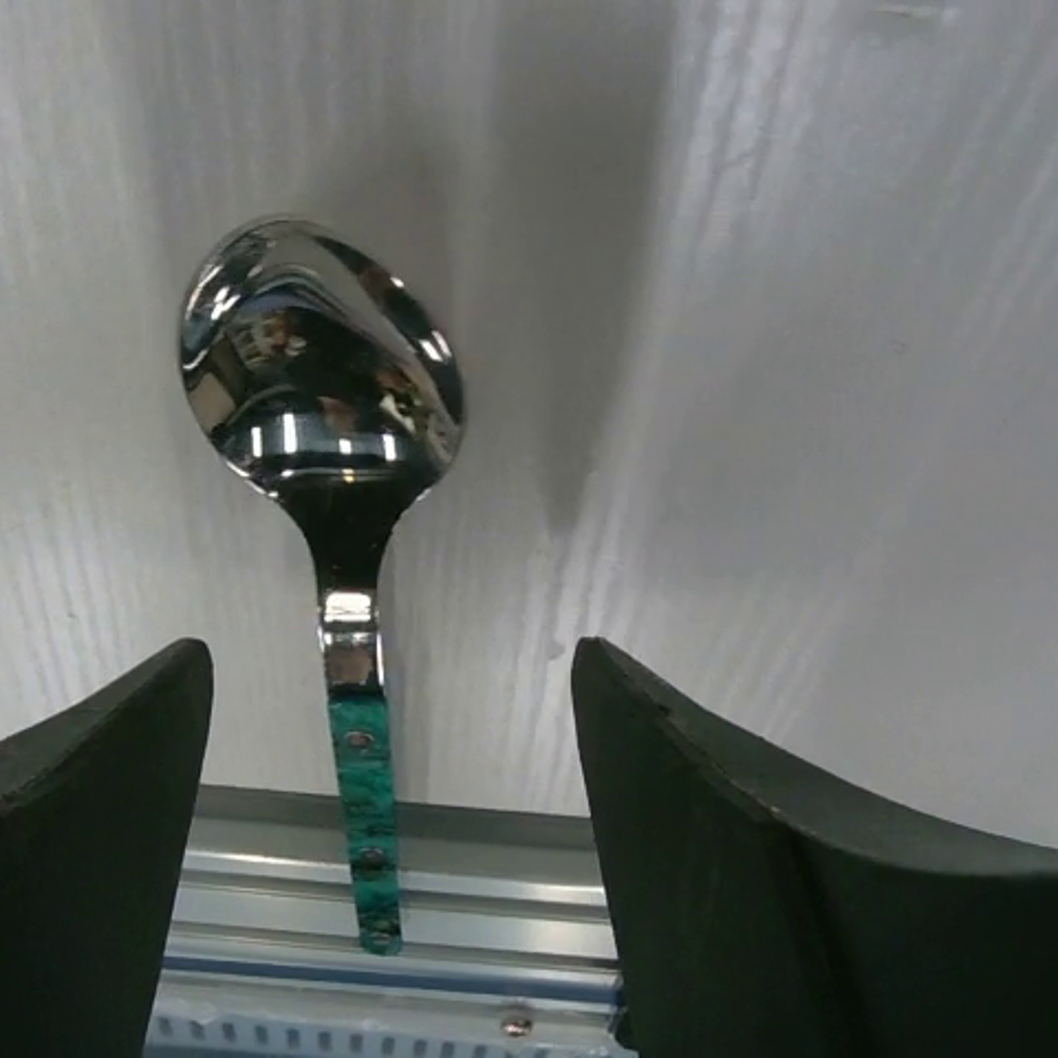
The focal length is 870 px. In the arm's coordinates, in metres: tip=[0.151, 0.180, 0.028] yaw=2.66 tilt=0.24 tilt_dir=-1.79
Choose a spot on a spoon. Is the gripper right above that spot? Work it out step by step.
Spoon: pixel (320, 375)
Spot straight below the gripper: (398, 575)
Offset right in the picture: about -0.009 m
Offset up in the picture: about 0.053 m
Picture right, in the arm's axes = (cos(yaw), sin(yaw)) = (cos(2.66), sin(2.66)) = (-0.886, 0.463)
Picture up, in the arm's axes = (-sin(yaw), cos(yaw)) = (-0.463, -0.886)
Move = offset right * picture right + offset up * picture up = -0.009 * (-0.886, 0.463) + 0.053 * (-0.463, -0.886) = (-0.017, -0.051) m
New position = tip + move = (0.151, 0.180) + (-0.017, -0.051) = (0.134, 0.129) m
Distance to move = sqrt((-0.017)^2 + (-0.051)^2) = 0.054 m
Lined up (within 0.02 m)? 0.054 >= 0.02, so no
